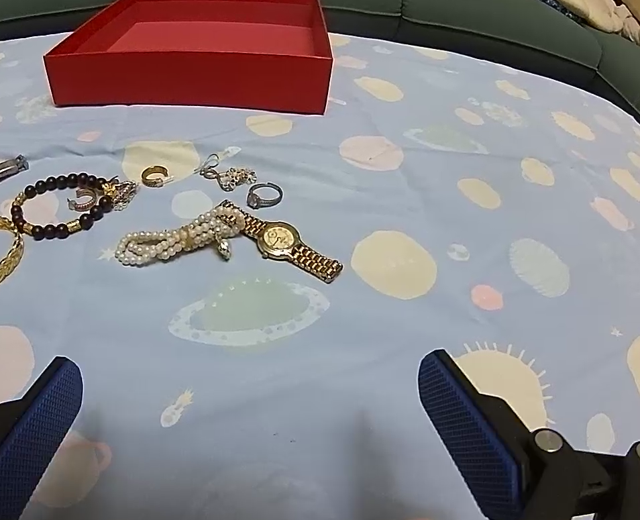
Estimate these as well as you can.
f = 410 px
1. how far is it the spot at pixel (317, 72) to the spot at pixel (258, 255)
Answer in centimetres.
approximately 15.9 centimetres
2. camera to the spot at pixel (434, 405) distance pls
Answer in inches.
approximately 4.4 inches
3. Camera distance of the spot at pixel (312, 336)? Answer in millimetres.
approximately 187 millimetres
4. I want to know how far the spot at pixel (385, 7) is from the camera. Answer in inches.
approximately 34.2 inches
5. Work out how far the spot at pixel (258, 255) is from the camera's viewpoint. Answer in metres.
approximately 0.214 metres
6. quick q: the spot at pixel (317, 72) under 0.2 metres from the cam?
nope
